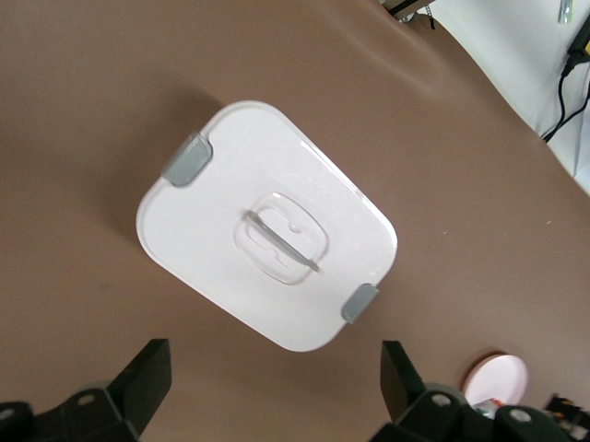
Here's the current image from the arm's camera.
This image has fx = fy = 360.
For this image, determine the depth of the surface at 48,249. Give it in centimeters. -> 52.2 cm
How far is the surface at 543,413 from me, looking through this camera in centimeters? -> 9.8 cm
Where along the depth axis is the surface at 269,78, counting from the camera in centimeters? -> 56.6 cm
